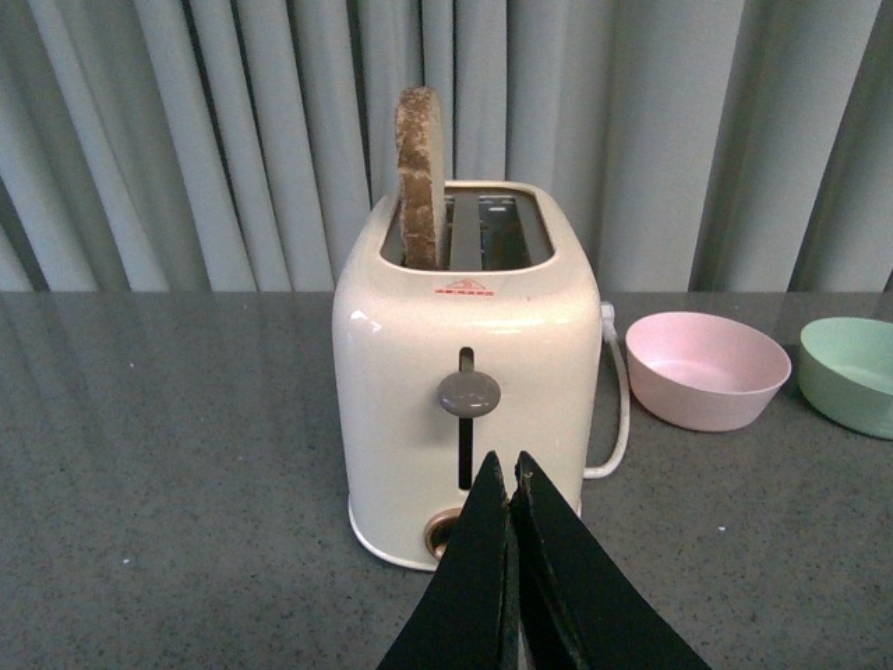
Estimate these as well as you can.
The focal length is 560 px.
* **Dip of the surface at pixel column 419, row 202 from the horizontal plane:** 79 deg
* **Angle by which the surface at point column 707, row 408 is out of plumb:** 14 deg
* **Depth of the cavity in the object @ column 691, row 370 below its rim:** 41 millimetres
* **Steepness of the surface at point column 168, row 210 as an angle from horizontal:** 89 deg
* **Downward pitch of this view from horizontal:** 29 deg
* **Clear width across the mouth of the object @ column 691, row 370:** 113 millimetres
